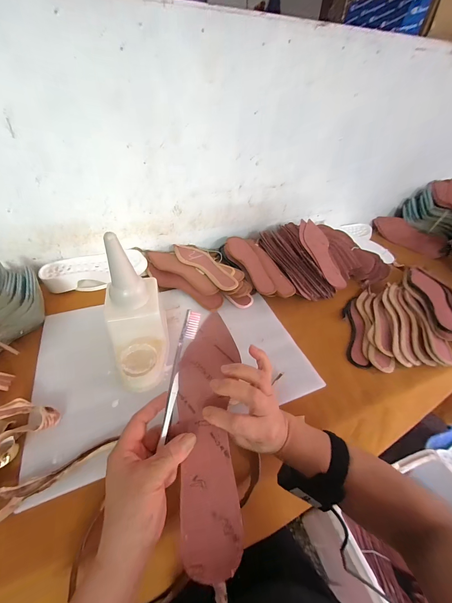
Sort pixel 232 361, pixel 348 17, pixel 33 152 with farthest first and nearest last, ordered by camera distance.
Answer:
pixel 348 17
pixel 33 152
pixel 232 361

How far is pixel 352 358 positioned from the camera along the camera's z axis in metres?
0.537

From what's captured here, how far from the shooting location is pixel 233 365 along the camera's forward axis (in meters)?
0.263

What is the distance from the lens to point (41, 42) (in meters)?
0.411

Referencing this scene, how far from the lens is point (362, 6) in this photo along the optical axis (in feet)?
2.677

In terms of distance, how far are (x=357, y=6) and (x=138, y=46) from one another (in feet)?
2.932

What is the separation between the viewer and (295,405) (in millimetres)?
451

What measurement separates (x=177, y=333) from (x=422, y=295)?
639mm

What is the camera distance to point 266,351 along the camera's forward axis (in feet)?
1.748

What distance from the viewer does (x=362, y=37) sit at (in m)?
0.580

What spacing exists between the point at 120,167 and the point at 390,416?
2.583ft

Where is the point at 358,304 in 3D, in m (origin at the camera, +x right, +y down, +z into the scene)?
(0.353, 0.009, 0.647)

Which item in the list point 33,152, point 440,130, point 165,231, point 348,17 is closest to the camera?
point 33,152

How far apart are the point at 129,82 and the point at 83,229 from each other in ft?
1.100

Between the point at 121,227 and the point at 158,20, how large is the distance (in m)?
0.410

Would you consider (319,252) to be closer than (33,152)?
No

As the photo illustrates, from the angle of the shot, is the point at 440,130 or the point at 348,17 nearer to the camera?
the point at 348,17

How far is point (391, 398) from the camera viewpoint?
1.598 feet

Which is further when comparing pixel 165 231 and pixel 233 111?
pixel 165 231

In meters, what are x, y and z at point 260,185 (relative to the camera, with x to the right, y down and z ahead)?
(0.103, -0.347, 0.727)

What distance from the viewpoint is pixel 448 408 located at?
74.6 cm

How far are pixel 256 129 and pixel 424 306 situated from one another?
2.028ft

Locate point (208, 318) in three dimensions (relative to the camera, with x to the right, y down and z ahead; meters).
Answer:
(-0.025, 0.026, 0.358)
